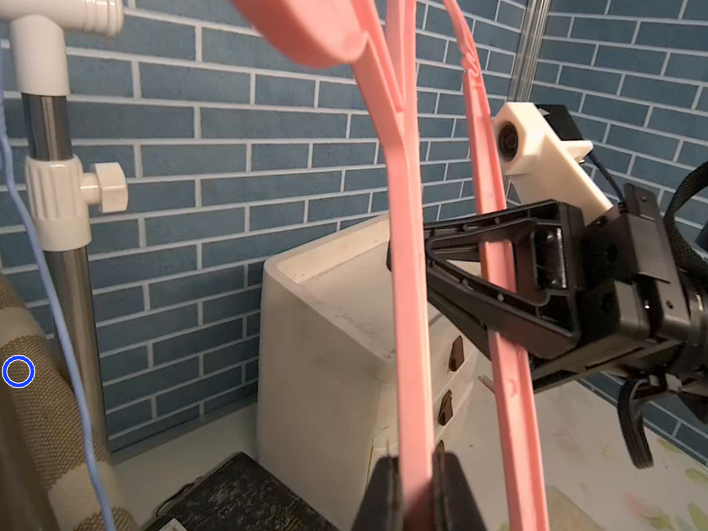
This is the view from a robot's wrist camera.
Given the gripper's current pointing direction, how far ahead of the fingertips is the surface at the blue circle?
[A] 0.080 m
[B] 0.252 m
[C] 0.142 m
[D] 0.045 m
[C]
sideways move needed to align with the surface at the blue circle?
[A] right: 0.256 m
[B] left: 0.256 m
[B]
